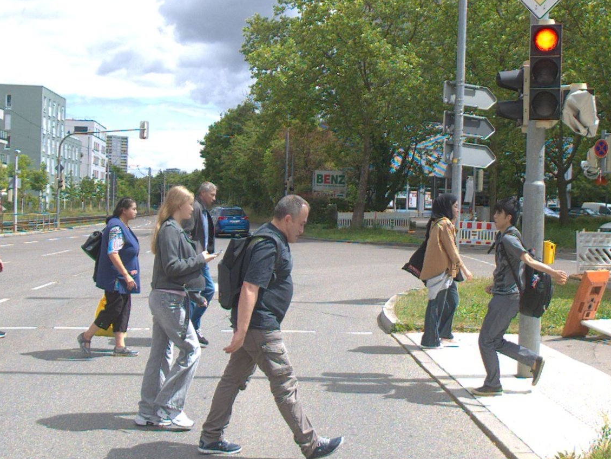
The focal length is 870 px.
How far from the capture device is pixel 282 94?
139ft

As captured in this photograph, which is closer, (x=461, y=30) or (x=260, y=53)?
(x=461, y=30)

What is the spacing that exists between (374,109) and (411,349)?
33.2 metres

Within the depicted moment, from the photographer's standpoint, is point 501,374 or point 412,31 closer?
point 501,374

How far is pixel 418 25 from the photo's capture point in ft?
147

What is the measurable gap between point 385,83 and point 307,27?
20.8 feet

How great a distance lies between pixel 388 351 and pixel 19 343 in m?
4.08

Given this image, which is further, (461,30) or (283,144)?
(283,144)

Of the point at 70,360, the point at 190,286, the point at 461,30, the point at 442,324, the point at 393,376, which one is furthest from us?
the point at 461,30

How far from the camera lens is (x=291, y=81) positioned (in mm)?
42731

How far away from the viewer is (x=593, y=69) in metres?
40.8

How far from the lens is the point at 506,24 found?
3757cm

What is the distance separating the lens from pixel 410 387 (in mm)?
7694

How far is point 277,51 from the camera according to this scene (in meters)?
41.2

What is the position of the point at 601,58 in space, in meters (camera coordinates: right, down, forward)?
(12.42, -6.82, 36.76)

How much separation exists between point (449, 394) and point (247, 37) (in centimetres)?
3813

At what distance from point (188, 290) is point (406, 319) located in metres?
5.50

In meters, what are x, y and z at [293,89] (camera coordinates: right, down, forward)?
(-0.66, -7.02, 45.87)

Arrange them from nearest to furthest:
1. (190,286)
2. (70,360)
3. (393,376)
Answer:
1. (190,286)
2. (393,376)
3. (70,360)

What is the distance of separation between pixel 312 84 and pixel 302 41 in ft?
7.80

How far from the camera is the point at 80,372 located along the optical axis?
8.27 metres

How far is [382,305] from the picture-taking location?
45.9ft

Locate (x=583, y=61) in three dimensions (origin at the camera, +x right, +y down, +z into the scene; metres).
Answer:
(10.66, -6.12, 33.52)
